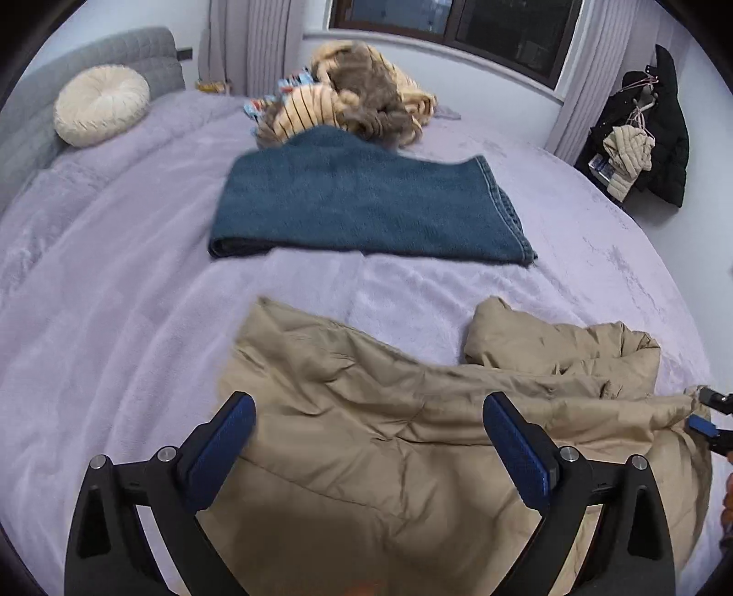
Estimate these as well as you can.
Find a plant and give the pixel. not in the image
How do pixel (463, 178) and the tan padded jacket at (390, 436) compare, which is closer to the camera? tan padded jacket at (390, 436)
